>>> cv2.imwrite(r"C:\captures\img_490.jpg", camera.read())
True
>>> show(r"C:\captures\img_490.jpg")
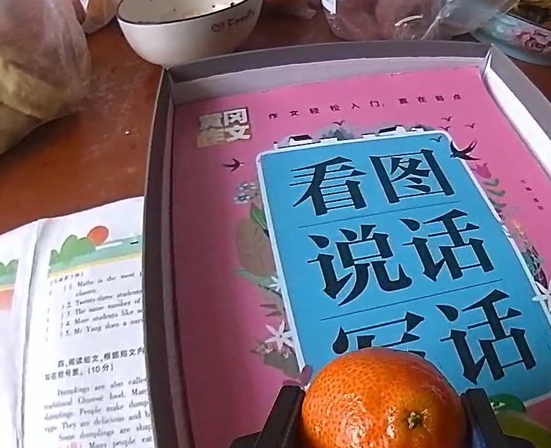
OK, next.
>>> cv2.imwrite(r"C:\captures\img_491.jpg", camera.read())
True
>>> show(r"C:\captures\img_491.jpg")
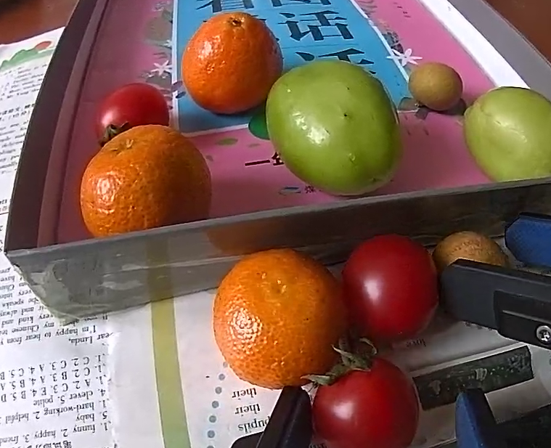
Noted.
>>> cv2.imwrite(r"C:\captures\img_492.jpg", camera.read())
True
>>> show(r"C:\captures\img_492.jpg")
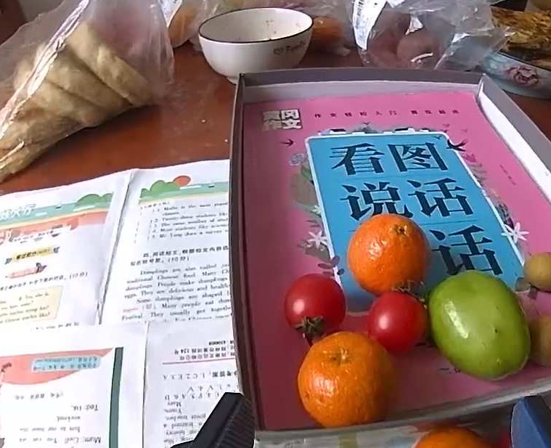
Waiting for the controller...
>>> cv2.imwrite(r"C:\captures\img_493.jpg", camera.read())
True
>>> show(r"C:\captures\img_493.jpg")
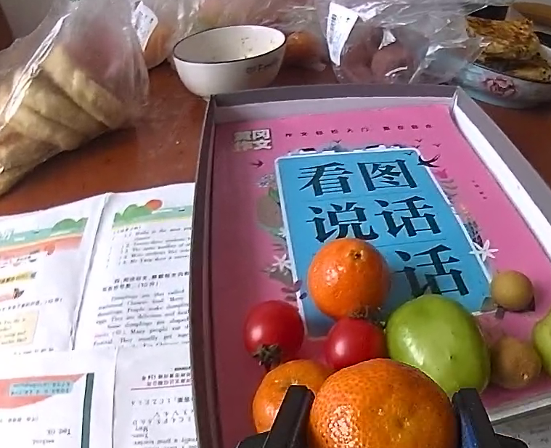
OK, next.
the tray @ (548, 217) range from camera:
10.2 inches.
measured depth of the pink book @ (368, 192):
12.2 inches.
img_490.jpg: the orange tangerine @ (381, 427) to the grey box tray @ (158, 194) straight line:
6.3 inches.
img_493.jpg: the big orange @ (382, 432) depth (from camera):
3.5 inches.
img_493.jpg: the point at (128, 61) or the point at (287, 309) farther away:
The point at (128, 61).
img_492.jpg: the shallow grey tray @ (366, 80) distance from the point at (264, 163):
5.3 inches.
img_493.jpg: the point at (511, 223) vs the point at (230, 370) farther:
The point at (511, 223).
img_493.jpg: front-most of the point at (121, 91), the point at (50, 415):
The point at (50, 415).
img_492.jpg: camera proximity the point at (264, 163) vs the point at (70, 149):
The point at (264, 163).
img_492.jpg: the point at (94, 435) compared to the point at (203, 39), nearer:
The point at (94, 435).
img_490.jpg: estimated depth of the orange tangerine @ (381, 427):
3.3 inches.
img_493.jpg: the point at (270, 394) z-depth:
6.5 inches.
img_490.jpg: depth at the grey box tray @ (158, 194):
8.3 inches.
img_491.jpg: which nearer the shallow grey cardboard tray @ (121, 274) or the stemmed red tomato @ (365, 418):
The stemmed red tomato.
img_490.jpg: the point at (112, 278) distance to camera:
8.6 inches.
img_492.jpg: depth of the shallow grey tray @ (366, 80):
15.0 inches.
